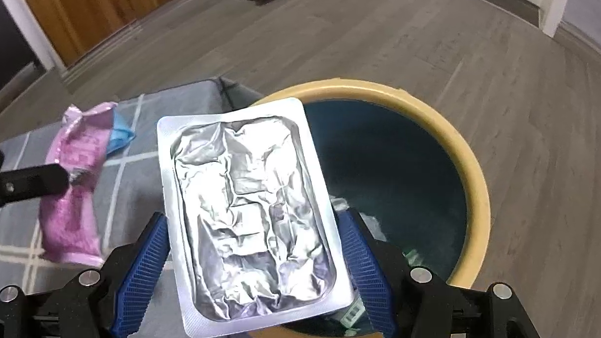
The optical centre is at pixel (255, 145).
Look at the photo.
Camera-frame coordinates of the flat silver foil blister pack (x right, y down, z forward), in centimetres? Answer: [-0.2, 3.0, 11.4]
